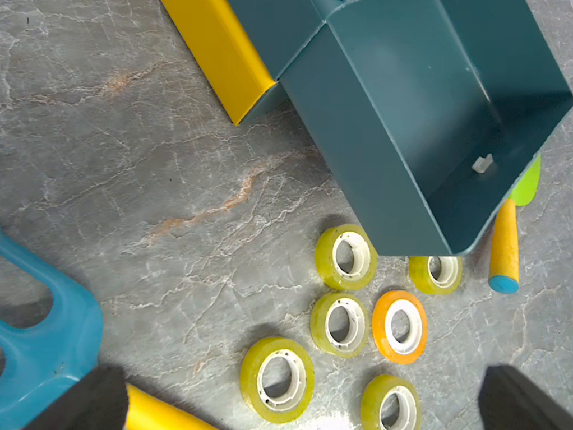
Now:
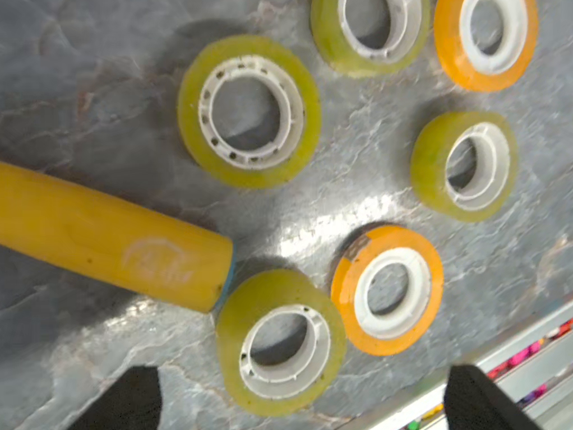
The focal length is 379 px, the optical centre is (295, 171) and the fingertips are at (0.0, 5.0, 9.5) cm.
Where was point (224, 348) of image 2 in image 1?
out of view
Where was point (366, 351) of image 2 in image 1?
out of view
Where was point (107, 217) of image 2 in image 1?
out of view
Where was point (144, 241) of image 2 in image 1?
out of view
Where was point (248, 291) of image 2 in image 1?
out of view
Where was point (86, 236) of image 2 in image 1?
out of view
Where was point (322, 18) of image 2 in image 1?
[316, 325]
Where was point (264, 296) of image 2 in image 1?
out of view
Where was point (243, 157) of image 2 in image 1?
[272, 402]
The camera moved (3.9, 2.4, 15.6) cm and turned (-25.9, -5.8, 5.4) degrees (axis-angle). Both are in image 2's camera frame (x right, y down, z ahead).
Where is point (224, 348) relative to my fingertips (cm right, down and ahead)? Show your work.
Match in image 1: out of view, so can't triangulate
Depth by eye ≈ 14.1 cm
Right of the camera ≈ -2.7 cm
Down from the camera ≈ 6.2 cm
Offset = (right, down, depth) - fingertips = (-2.7, 6.2, 14.1) - (0.0, 5.0, 9.5) = (-2.7, 1.2, 4.6) cm
Would the fingertips close on that exact spot? no
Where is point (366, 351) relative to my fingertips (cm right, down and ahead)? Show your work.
Match in image 1: out of view, so can't triangulate
Depth by eye ≈ 16.8 cm
Right of the camera ≈ 3.1 cm
Down from the camera ≈ 7.5 cm
Offset = (right, down, depth) - fingertips = (3.1, 7.5, 16.8) - (0.0, 5.0, 9.5) = (3.1, 2.5, 7.3) cm
Would the fingertips close on that exact spot? no
